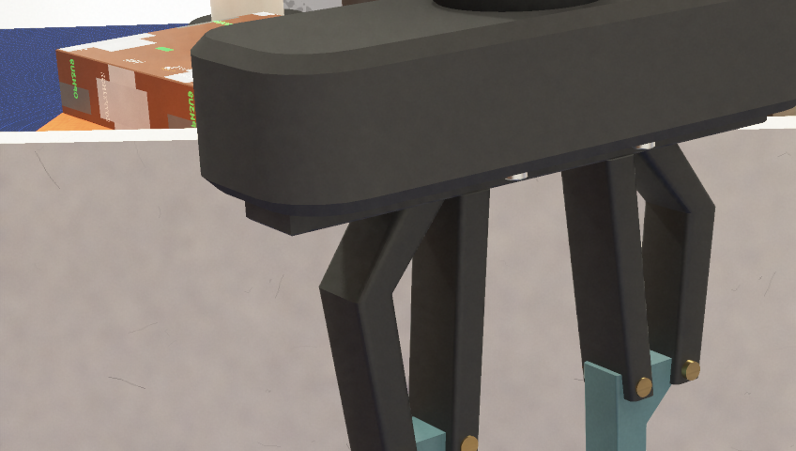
Query: Okay, how far behind the surface at (344, 168) does the surface at (405, 344) sit?
1) 10 inches 2) 17 inches
Result: 2) 17 inches
Query: Which is closer to the camera if you compare the surface at (341, 297) and the surface at (68, 86)?
1) the surface at (341, 297) 2) the surface at (68, 86)
Result: 1) the surface at (341, 297)
Query: which of the surface at (164, 65) and the surface at (97, 34) does the camera see from farther away
1) the surface at (97, 34) 2) the surface at (164, 65)
Result: 1) the surface at (97, 34)
Query: Along the viewing direction, how far away is the surface at (576, 16)?
1) 9 inches 2) 20 inches 3) 6 inches 4) 14 inches
Result: 4) 14 inches
Query: Report the point-to-point distance between the surface at (164, 65) and the surface at (576, 16).
1) 38 inches 2) 26 inches
Result: 1) 38 inches
